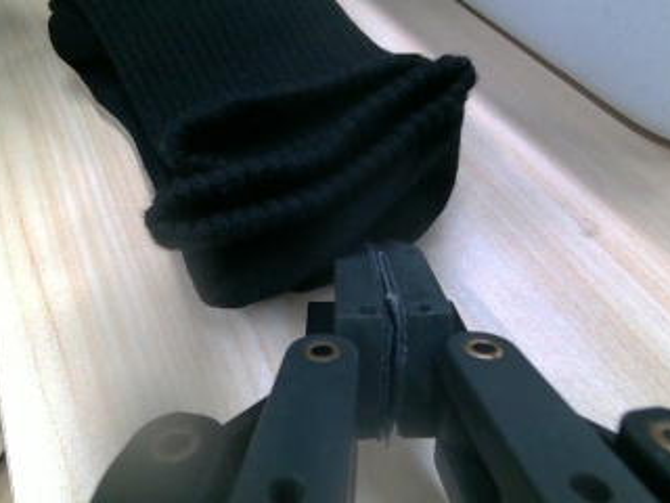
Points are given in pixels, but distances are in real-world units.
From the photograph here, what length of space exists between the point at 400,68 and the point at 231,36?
0.062 metres

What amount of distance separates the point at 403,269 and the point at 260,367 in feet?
0.152

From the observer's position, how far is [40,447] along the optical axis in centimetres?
10.3

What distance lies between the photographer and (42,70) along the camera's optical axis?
6.96 inches

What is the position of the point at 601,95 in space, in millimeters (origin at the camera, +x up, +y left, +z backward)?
(48, -83, -140)

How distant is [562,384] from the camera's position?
0.332 feet

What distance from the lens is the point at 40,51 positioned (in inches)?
7.25

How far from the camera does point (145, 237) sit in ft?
0.429

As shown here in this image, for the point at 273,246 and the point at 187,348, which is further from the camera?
the point at 187,348

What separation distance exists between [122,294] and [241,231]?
0.195ft

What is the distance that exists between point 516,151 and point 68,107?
0.509 ft

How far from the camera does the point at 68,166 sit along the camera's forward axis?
148mm

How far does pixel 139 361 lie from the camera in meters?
0.112

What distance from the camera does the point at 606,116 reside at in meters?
0.144

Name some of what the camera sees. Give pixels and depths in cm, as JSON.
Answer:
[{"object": "wooden table", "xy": [562, 273], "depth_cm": 11.6}, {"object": "folded black ribbed cloth", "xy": [279, 135], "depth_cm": 9.1}, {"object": "grey tray", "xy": [656, 63], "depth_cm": 12.1}]

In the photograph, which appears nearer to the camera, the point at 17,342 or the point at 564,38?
the point at 17,342

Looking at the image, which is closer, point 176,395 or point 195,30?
point 176,395

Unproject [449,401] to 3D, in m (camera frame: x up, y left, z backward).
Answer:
(-0.023, -0.018, -0.070)
